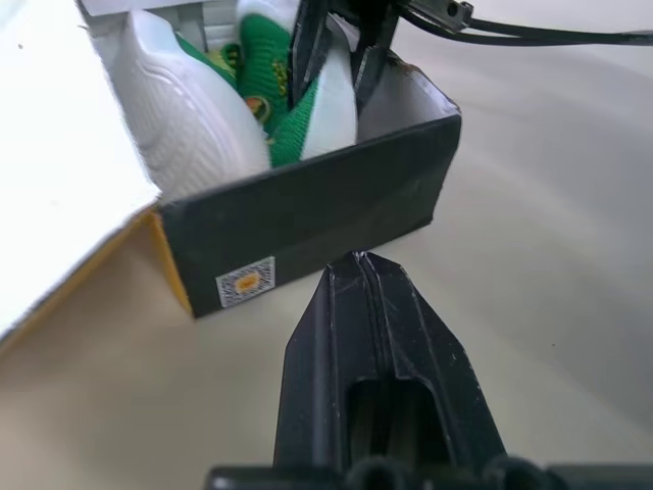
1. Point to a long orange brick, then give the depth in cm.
Not in the image
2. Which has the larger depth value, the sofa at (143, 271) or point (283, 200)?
Not in the image
